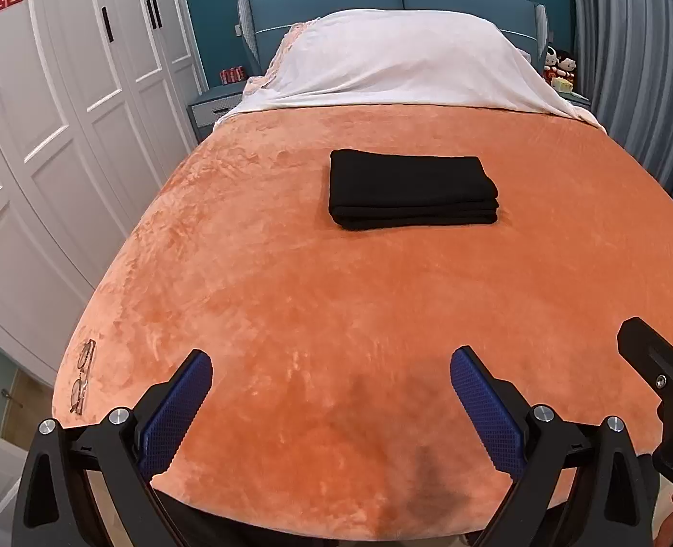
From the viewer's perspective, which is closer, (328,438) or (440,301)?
(328,438)

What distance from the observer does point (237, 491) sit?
248mm

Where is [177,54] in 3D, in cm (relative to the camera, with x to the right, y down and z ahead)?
(-104.3, -144.0, 135.6)

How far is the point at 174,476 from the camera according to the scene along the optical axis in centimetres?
25.4

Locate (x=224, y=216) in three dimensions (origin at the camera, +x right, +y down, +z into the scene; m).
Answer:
(-0.233, -0.117, 0.580)

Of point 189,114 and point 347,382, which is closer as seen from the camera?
point 347,382

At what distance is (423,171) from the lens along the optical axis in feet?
1.783

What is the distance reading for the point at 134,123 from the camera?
113.3cm

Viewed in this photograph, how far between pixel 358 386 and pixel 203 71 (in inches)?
92.35

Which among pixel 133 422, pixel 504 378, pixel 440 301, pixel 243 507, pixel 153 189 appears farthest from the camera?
pixel 153 189

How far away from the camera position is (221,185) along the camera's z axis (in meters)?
0.672

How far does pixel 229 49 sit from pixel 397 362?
223.2 centimetres

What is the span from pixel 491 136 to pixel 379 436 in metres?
0.869

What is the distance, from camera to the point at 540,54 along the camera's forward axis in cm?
117.6

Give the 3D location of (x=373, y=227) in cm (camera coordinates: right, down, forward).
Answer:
(6.3, -7.9, 50.6)

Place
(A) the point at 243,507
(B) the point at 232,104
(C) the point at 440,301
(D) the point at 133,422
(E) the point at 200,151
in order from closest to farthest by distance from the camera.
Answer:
(D) the point at 133,422 → (A) the point at 243,507 → (C) the point at 440,301 → (E) the point at 200,151 → (B) the point at 232,104

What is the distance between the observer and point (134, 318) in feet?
1.370

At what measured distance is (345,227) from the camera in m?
0.517

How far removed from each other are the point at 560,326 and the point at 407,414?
0.262 m

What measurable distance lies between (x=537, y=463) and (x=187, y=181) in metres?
0.854

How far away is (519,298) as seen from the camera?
0.380 meters

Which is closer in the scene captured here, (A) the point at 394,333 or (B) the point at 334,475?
(B) the point at 334,475
